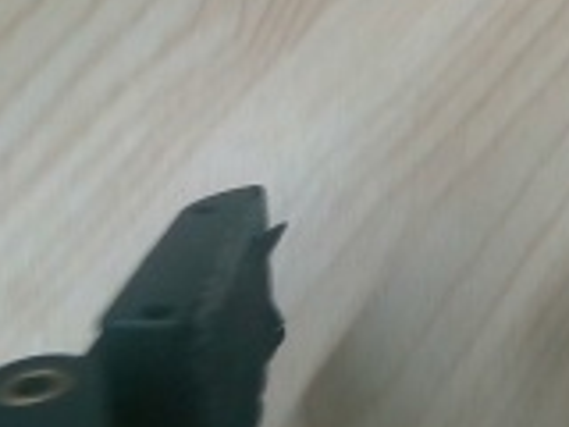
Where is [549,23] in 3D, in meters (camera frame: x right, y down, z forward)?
(0.047, -0.034, 0.135)

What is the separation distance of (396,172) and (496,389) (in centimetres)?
4.0

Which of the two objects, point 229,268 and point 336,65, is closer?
point 229,268

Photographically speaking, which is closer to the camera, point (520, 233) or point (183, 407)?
point (183, 407)

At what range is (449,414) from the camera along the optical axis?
11.3cm

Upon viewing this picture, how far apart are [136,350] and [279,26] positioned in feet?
0.282

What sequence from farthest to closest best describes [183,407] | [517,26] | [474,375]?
1. [517,26]
2. [474,375]
3. [183,407]

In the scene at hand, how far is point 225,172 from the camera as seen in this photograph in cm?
13.8

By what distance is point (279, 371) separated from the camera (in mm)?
121

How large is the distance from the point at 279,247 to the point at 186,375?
55 millimetres

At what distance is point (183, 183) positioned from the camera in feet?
0.455

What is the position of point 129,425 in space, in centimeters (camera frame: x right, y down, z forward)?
(-1.5, 2.1, 7.9)

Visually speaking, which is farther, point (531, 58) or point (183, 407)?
point (531, 58)

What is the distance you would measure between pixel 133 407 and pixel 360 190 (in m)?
0.064

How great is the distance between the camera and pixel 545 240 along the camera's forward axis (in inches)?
4.72

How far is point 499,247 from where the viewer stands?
121 mm

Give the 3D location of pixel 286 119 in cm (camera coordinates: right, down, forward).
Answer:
(0.1, -1.6, 13.9)

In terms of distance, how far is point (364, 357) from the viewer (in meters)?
0.119

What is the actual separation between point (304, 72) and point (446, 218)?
3.8 cm

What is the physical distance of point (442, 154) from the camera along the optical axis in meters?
0.130

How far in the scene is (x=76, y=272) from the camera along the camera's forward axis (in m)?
0.137

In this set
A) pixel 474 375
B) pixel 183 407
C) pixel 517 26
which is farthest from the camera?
pixel 517 26
